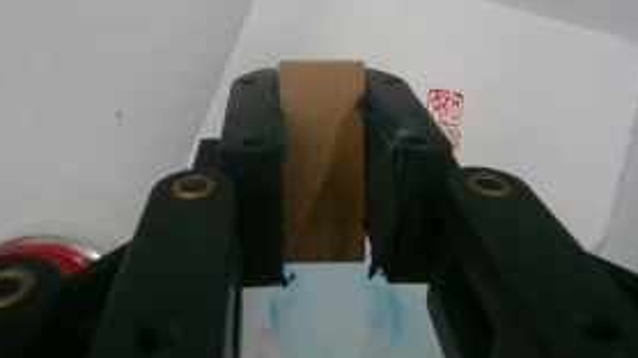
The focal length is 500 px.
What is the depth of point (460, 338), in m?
0.07
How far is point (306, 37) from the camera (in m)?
0.20
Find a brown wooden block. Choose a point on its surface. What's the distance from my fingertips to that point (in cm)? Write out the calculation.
Where the fingertips would meet: at (311, 123), depth ≈ 10.8 cm
Brown wooden block: at (320, 83), depth ≈ 9.8 cm
Ahead = object depth − fingertip depth = 9.8 − 10.8 = -1.0 cm
Right of the fingertips ≈ 0.1 cm
Down from the fingertips ≈ -0.7 cm
Total distance = √(ahead² + right² + down²) = √((-1.0)² + 0.1² + (-0.7)²) = 1.2 cm
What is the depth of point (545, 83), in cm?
18.8
